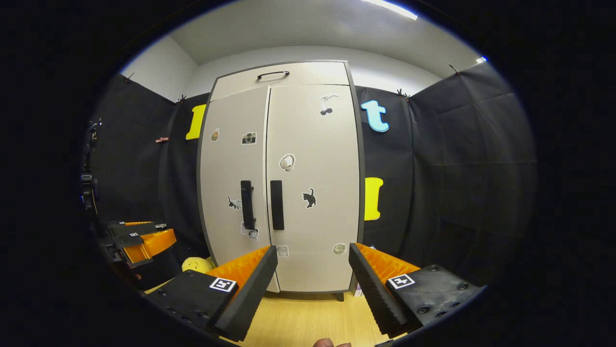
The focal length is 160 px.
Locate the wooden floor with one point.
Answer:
[308, 318]

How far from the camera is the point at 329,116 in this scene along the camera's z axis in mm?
405

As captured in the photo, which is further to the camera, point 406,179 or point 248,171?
point 406,179

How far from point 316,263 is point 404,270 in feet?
1.285

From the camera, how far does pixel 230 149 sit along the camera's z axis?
406 mm

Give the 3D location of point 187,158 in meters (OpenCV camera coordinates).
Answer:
(-0.899, -0.155, 0.875)

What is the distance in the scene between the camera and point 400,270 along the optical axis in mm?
74

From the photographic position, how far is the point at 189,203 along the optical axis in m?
0.868

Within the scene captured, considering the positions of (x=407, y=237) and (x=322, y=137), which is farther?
(x=407, y=237)

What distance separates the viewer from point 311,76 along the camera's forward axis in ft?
1.371

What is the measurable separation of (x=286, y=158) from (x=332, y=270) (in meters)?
0.408

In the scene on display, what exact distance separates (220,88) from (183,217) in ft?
3.421

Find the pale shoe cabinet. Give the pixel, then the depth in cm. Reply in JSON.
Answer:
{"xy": [308, 159], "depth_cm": 39.9}

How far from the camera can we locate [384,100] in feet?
3.176

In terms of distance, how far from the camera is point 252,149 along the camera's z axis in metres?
0.400

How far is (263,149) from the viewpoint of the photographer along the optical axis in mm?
399

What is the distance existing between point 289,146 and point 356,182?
211 mm

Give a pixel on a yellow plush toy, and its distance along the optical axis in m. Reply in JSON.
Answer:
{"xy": [197, 264], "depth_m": 0.525}

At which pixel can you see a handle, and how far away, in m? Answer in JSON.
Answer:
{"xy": [272, 73], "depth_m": 0.414}

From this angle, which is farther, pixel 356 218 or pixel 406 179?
pixel 406 179

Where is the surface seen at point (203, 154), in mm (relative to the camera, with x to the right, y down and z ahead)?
(-347, -85, 419)
